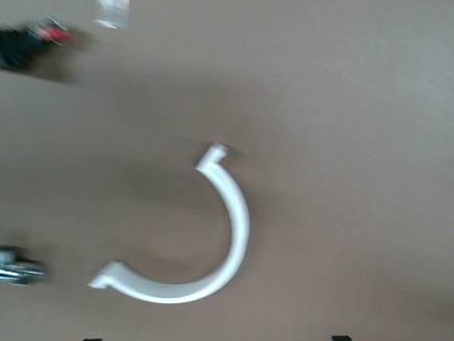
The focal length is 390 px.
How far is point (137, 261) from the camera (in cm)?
40.0
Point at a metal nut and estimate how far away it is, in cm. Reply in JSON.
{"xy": [8, 270], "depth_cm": 40.1}
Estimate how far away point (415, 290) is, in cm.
38.5
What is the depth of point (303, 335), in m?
0.413
